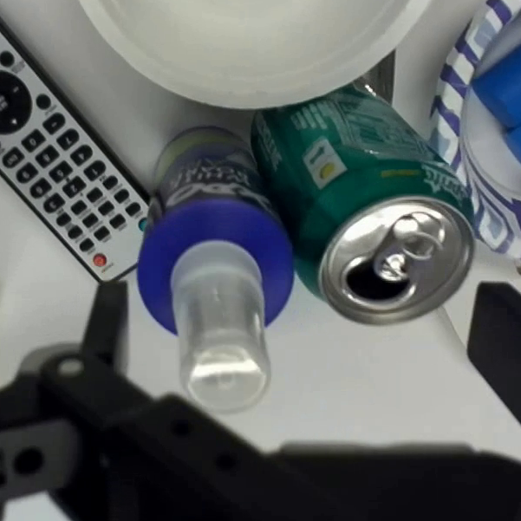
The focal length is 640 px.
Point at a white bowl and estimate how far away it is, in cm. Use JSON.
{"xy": [253, 30], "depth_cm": 28.6}
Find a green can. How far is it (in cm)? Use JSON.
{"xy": [368, 195], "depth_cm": 20.6}
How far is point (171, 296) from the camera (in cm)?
18.9
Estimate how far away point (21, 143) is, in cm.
29.8
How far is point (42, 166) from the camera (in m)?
0.303
